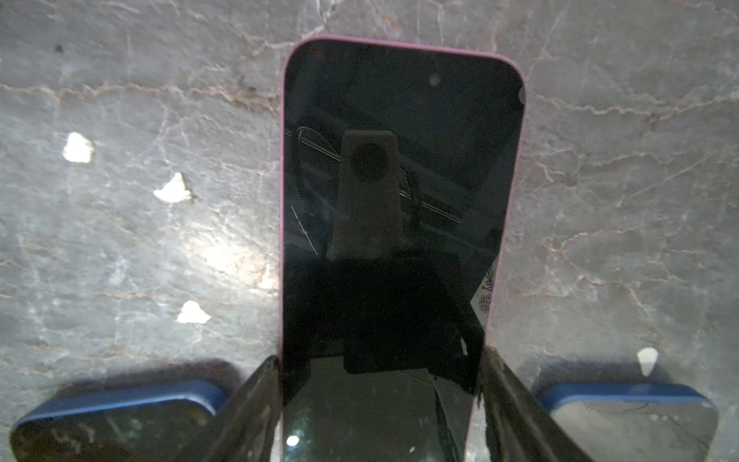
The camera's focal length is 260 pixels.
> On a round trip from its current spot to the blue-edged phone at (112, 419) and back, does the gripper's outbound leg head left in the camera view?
yes
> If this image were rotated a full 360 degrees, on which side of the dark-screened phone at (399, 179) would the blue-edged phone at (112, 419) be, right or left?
left
